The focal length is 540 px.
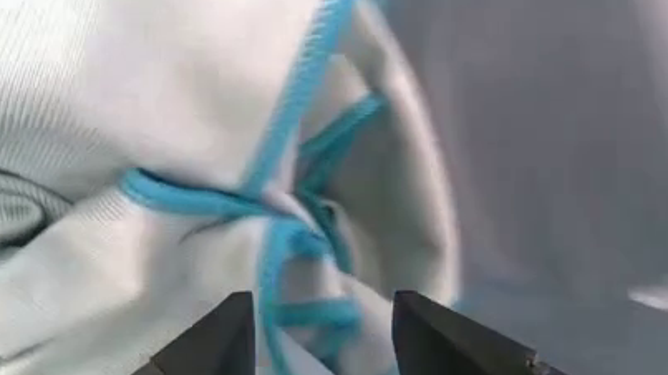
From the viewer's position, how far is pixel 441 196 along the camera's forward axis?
0.570 feet

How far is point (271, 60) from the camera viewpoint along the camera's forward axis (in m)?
0.116

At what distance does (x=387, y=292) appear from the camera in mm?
190

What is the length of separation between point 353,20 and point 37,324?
0.117 metres

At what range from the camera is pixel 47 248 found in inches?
4.80

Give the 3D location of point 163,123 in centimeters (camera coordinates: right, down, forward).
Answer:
(-3.7, -1.4, 11.5)

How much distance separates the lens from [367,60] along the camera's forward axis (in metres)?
0.164

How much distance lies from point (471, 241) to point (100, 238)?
11.1cm

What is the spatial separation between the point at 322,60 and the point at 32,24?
2.32 inches

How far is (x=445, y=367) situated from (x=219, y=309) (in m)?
0.039

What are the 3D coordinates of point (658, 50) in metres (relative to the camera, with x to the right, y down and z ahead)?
(0.074, -0.031, 0.134)

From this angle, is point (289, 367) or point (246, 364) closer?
point (246, 364)

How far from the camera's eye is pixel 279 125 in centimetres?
12.1

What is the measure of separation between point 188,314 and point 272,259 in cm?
2.9

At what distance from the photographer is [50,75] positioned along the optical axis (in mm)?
103

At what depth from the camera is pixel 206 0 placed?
0.110 metres

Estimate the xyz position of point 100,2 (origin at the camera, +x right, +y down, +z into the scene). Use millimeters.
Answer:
(-46, -36, 104)

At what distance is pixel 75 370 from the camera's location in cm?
13.1

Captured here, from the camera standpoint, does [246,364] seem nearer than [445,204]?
Yes

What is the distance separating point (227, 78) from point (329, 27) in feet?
0.079

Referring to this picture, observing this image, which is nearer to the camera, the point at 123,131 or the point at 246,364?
the point at 246,364

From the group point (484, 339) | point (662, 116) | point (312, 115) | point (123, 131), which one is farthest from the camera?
point (312, 115)

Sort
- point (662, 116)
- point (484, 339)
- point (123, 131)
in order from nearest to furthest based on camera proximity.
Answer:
1. point (484, 339)
2. point (123, 131)
3. point (662, 116)
